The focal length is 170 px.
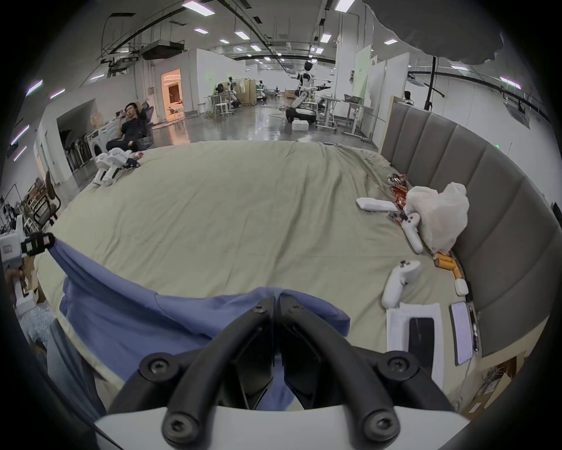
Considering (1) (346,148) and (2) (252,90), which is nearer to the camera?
(1) (346,148)

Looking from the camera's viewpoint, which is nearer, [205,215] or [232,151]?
[205,215]

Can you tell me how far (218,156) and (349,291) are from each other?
73.9cm

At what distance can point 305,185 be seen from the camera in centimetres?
52.8

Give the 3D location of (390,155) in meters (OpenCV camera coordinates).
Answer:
(0.590, -0.380, 0.726)

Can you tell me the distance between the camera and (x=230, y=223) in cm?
39.5

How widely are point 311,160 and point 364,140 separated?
2.961 metres

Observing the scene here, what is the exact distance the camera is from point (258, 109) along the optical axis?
4.885 meters

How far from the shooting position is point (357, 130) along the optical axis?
325.9 centimetres

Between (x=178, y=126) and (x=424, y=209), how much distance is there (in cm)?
593.7

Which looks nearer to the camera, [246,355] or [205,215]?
[246,355]

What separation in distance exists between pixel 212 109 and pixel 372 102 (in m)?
5.115

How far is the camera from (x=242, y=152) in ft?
2.394

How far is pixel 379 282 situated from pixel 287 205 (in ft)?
0.982

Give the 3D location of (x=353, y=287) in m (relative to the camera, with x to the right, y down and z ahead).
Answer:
(0.141, 0.120, 0.291)

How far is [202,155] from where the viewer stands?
0.714 meters

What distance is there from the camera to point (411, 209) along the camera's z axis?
40.9 centimetres

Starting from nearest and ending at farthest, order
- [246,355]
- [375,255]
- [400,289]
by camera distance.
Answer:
[246,355]
[400,289]
[375,255]

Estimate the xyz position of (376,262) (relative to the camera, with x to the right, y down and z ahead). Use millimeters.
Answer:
(213, 82, 330)

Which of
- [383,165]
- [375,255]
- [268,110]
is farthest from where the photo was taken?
[268,110]

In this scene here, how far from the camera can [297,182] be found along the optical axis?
1.771 ft

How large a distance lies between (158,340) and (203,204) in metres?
0.363

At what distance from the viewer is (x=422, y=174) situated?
0.490 m
